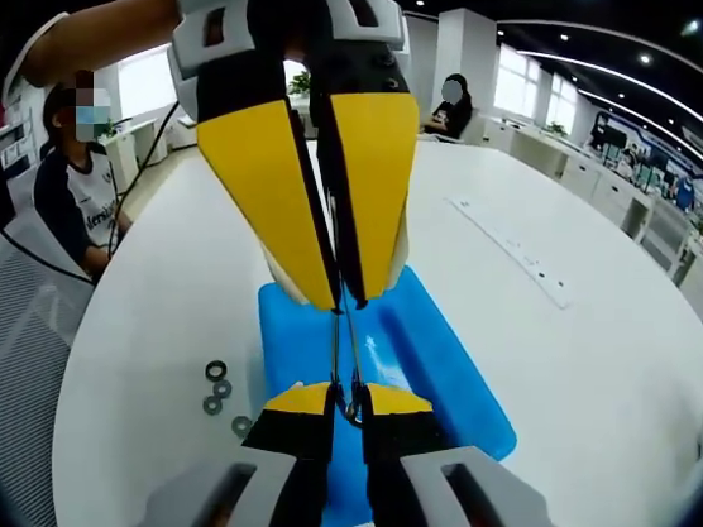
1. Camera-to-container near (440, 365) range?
6.7 inches
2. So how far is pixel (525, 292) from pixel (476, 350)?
4.8 inches
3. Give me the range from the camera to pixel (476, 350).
8.4 inches
